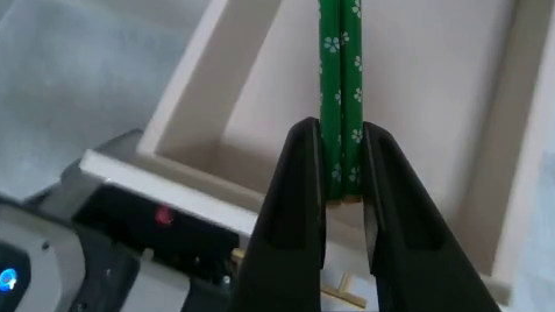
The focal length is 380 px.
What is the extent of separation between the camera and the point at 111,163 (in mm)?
341

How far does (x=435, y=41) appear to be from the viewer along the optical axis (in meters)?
0.487

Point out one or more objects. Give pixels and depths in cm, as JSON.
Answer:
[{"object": "open white drawer", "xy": [429, 108], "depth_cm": 49.0}]

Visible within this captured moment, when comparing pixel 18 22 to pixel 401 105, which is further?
pixel 18 22

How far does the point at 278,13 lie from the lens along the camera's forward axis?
1.773 ft

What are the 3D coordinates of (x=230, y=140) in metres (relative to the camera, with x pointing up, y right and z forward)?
(0.021, -0.061, 0.513)

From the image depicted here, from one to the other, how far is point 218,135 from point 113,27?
67.3 centimetres

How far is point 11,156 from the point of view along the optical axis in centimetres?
98.7

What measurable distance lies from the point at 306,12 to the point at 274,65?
0.093 meters

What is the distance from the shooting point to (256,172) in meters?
0.494

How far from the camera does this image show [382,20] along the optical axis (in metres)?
0.510

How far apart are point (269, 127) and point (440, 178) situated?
230mm

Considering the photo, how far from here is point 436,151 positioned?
47.3cm

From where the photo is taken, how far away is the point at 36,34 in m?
1.039

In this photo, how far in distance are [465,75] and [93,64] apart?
883 mm

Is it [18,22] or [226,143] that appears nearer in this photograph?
[226,143]

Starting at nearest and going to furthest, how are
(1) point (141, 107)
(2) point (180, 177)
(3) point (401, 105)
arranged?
(2) point (180, 177) → (3) point (401, 105) → (1) point (141, 107)

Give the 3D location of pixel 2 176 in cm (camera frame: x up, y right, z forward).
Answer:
(-4.8, -66.2, 97.9)
